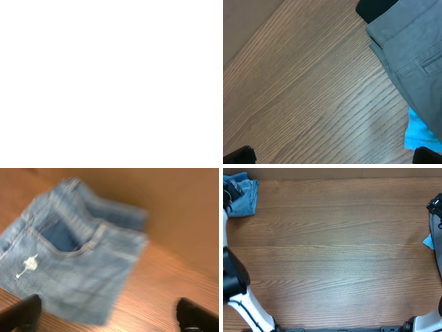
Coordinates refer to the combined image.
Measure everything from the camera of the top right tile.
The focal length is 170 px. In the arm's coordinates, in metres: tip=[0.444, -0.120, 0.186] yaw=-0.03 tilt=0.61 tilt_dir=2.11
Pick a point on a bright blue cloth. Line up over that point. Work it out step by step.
Bright blue cloth: pixel (419, 136)
Where the gripper would land: (376, 123)
Gap right in the picture ≈ 0.062 m
Gap up in the picture ≈ -0.015 m
Picture right, in the arm's axes = (cos(yaw), sin(yaw)) = (cos(-0.03), sin(-0.03)) = (1.000, -0.030)
Picture up, in the arm's axes = (-sin(yaw), cos(yaw)) = (0.030, 1.000)
Move = gap right × picture right + gap up × picture up = 0.062 × (1.000, -0.030) + (-0.015) × (0.030, 1.000) = (0.062, -0.017) m
Target = tip + move = (0.444, -0.120) + (0.062, -0.017) = (0.506, -0.137) m
Length of the move = √(0.062² + (-0.017)²) = 0.064 m
Lined up before the move (within 0.02 m)? 0.064 ≥ 0.02, so no
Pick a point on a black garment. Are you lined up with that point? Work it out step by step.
Black garment: pixel (374, 7)
Where the gripper would land: (376, 123)
Gap right in the picture ≈ 0.001 m
Gap up in the picture ≈ 0.191 m
Picture right, in the arm's axes = (cos(yaw), sin(yaw)) = (cos(-0.03), sin(-0.03)) = (1.000, -0.030)
Picture up, in the arm's axes = (-sin(yaw), cos(yaw)) = (0.030, 1.000)
Move = gap right × picture right + gap up × picture up = 0.001 × (1.000, -0.030) + 0.191 × (0.030, 1.000) = (0.007, 0.191) m
Target = tip + move = (0.444, -0.120) + (0.007, 0.191) = (0.451, 0.071) m
Length of the move = √(0.007² + 0.191²) = 0.191 m
Lined up (within 0.02 m)? 0.191 ≥ 0.02, so no
